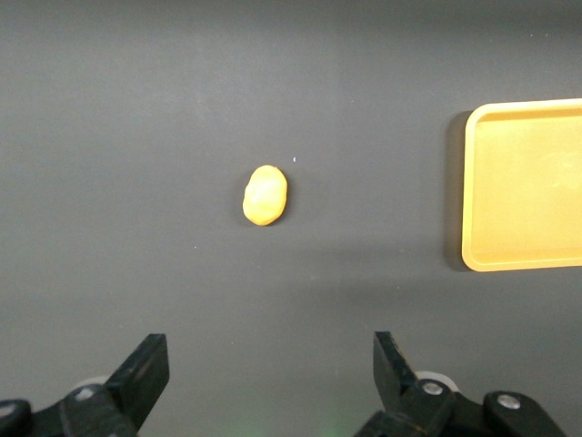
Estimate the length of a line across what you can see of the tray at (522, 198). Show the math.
Physical size ≈ 25.8 cm
Edges: (521, 102), (521, 268)
Size in pixels = 268 − 102 = 166 px
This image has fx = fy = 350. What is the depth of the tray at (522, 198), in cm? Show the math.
Distance = focal length × physical size / size in pixels = 350 × 25.8 / 166 = 54.4 cm
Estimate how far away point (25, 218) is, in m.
0.57
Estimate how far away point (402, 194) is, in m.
0.57
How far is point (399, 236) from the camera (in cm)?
58.7
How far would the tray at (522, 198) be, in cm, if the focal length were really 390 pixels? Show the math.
Distance = focal length × physical size / size in pixels = 390 × 25.8 / 166 = 60.6 cm
